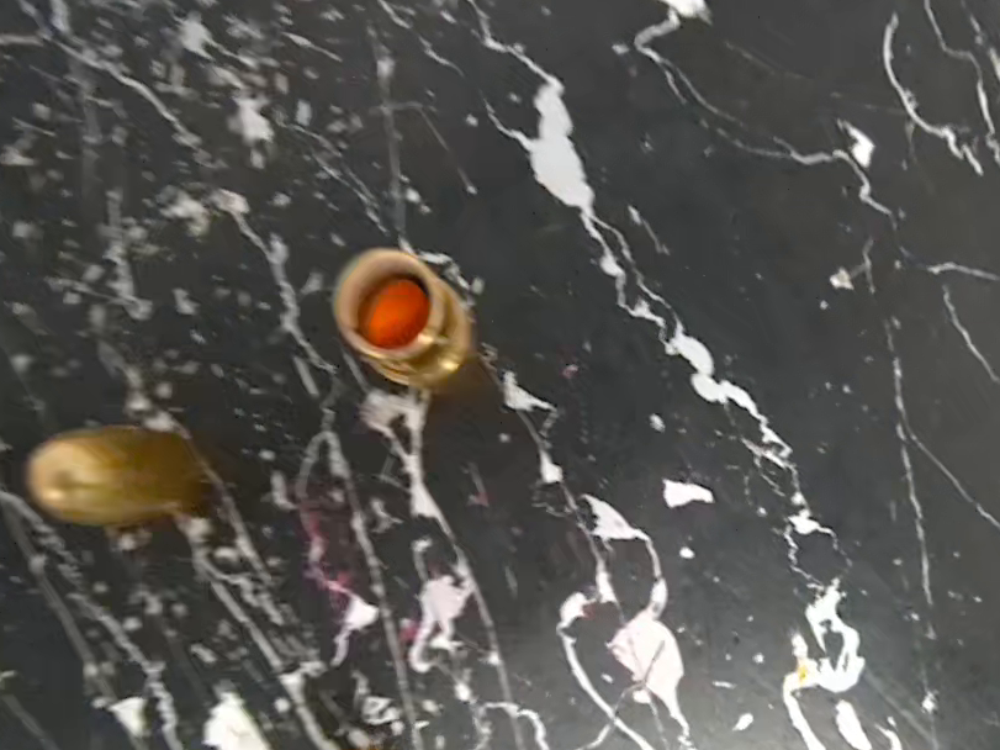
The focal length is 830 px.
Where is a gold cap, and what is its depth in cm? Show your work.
Pixel: (112, 475)
Endpoints: (29, 486), (203, 466)
Size in pixels = √((203 − 29)² + (486 − 466)²) = 175 px
Real size ≈ 3.5 cm
Depth = focal length × real size / size in pixels = 830 × 3.5 / 175 = 16.6 cm
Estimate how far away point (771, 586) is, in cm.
19.2
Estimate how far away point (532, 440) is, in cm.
18.9
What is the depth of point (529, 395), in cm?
18.9
